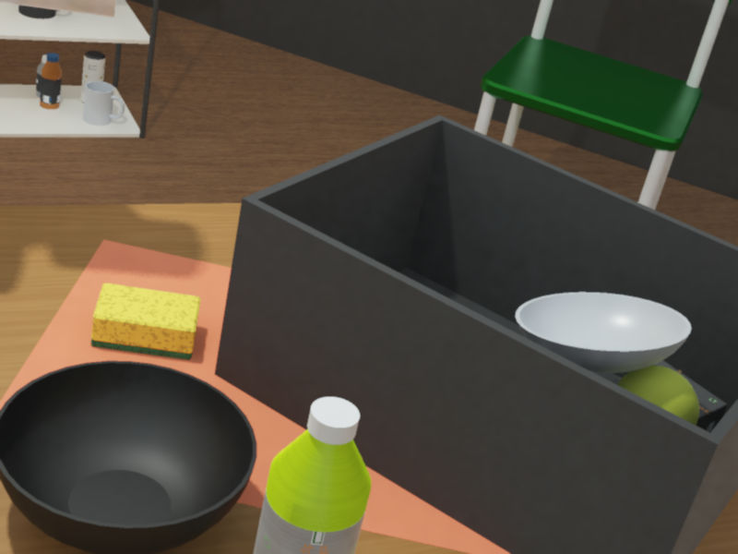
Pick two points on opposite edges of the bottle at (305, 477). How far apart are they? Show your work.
Real size ≈ 6.3 cm
Edges: (269, 470), (370, 490)
Size in pixels = sqrt((370 - 269)^2 + (490 - 470)^2) = 103 px
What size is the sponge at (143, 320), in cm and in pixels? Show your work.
Real size ≈ 8.5 cm
Edges: (94, 314), (196, 328)
Size in pixels = sqrt((196 - 94)^2 + (328 - 314)^2) = 103 px
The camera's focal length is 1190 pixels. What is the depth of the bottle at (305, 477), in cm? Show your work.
Depth = focal length * real size / size in pixels = 1190 * 6.3 / 103 = 72.8 cm
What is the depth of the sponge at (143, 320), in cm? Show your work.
Depth = focal length * real size / size in pixels = 1190 * 8.5 / 103 = 98.2 cm
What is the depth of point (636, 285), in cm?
109.0
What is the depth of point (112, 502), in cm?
85.2
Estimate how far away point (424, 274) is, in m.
1.22
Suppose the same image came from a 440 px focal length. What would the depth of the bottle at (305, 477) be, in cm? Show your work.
Depth = focal length * real size / size in pixels = 440 * 6.3 / 103 = 26.9 cm
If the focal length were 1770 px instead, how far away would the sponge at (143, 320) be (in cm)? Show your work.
Depth = focal length * real size / size in pixels = 1770 * 8.5 / 103 = 146.1 cm
